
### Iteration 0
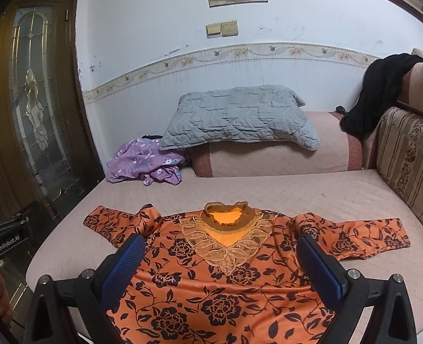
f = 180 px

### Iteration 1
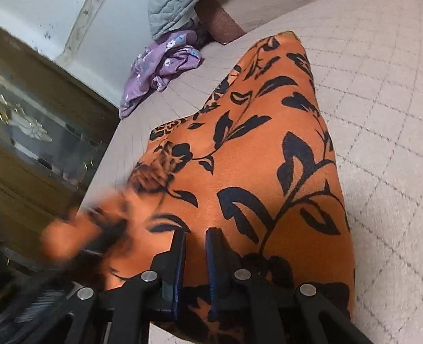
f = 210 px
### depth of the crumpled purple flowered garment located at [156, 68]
roughly 52.8 centimeters

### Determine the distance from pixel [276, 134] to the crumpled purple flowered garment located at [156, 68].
roughly 52.8 centimeters

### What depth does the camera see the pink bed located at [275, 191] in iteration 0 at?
roughly 60.8 centimeters

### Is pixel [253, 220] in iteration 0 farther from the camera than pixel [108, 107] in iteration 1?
nope

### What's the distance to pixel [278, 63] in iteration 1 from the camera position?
roughly 15.2 centimeters

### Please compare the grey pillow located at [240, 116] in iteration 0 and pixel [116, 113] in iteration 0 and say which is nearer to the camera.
the grey pillow located at [240, 116] in iteration 0

